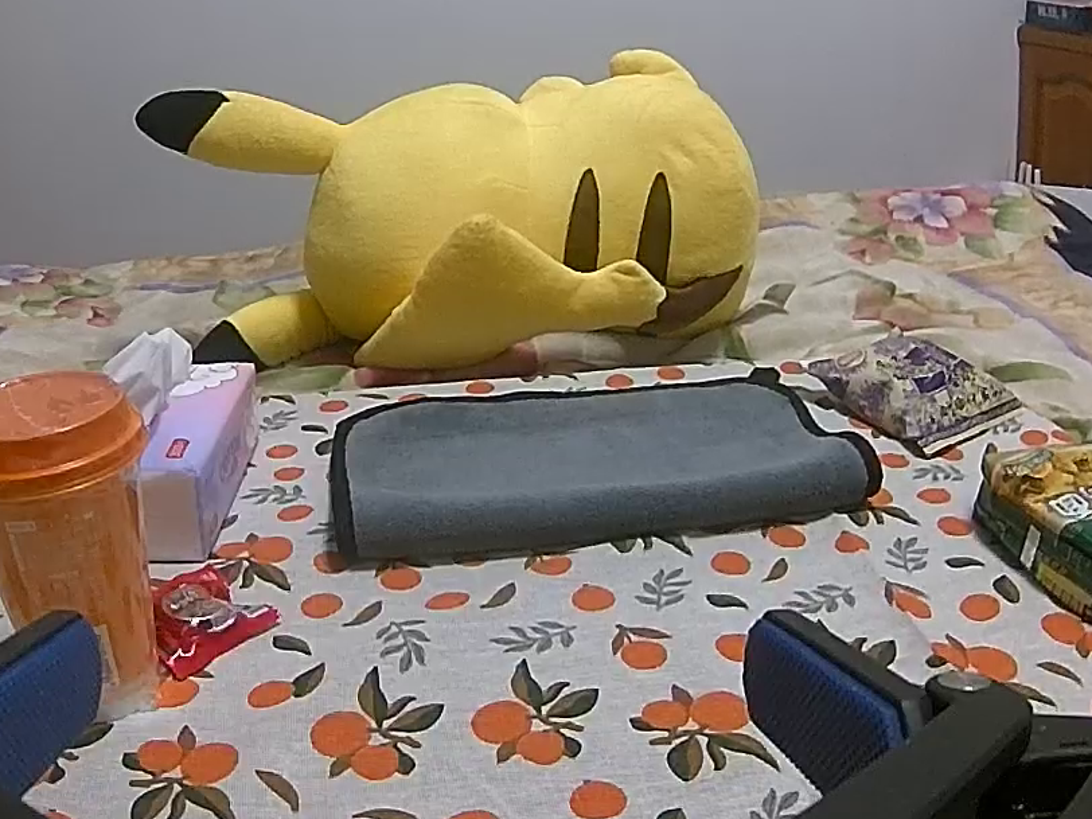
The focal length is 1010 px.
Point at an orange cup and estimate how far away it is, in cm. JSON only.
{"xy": [42, 455], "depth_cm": 35.4}
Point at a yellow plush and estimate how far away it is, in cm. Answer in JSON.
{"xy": [468, 218], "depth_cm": 79.2}
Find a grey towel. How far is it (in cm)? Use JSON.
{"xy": [431, 479], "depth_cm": 57.0}
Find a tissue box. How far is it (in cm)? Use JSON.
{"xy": [199, 449], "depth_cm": 53.6}
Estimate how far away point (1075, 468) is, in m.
0.47
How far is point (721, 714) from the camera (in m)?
0.39
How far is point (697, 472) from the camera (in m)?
0.55
